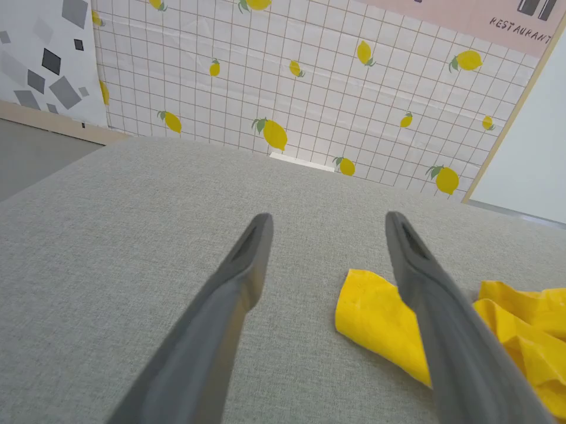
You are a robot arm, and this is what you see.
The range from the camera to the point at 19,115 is 1.064 m.
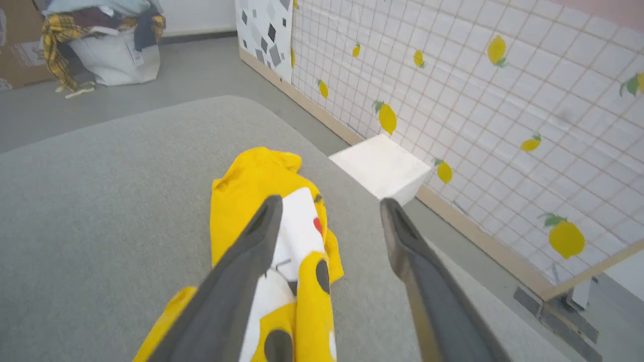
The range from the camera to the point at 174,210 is 0.301 m.
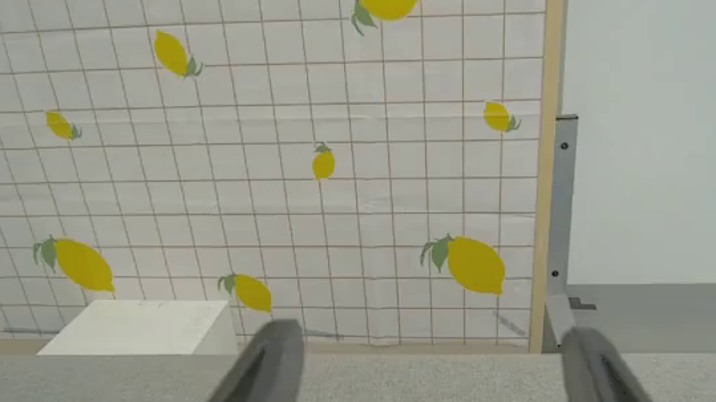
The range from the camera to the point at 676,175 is 0.952 m.
